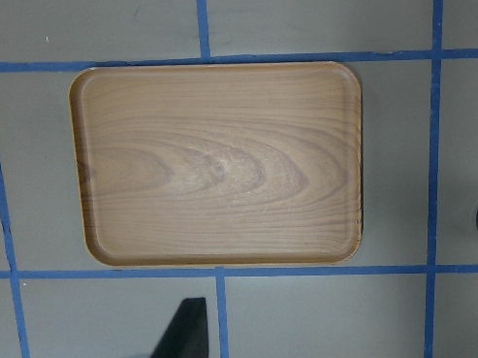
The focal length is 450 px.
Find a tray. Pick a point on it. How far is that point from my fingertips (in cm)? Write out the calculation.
Where the fingertips would meet: pixel (341, 307), depth ~ 16.0 cm
Tray: pixel (211, 164), depth ~ 49.8 cm
Ahead = object depth - fingertip depth = 49.8 - 16.0 = 33.8 cm
Right of the fingertips ~ -11.7 cm
Down from the fingertips ~ -3.7 cm
Total distance = sqrt(ahead**2 + right**2 + down**2) = sqrt(33.8**2 + (-11.7)**2 + (-3.7)**2) = 36.0 cm
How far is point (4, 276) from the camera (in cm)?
52.7
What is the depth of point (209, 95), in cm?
48.4
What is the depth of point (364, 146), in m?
0.49
